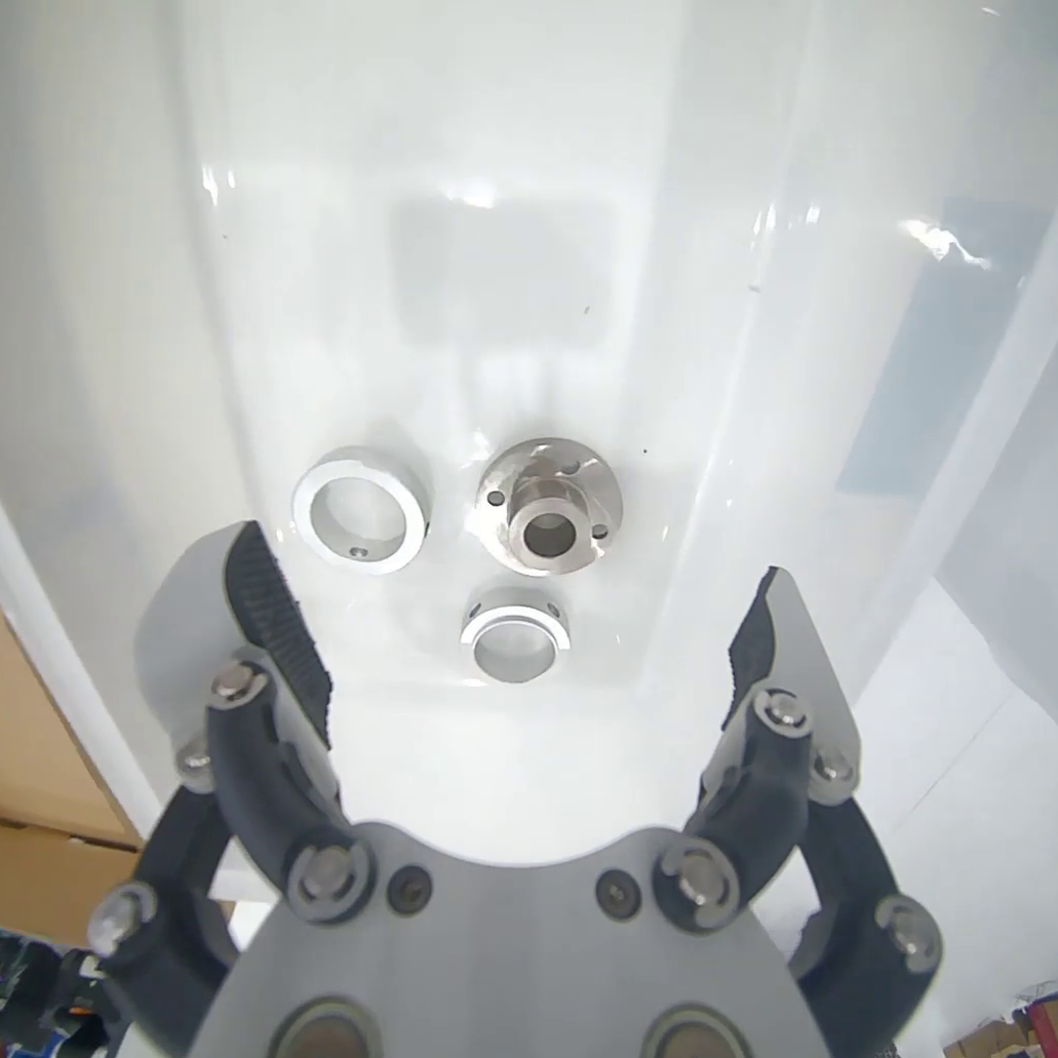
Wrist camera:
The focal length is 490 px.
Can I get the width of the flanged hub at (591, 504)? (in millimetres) 57 millimetres
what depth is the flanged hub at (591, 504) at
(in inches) 6.9 inches
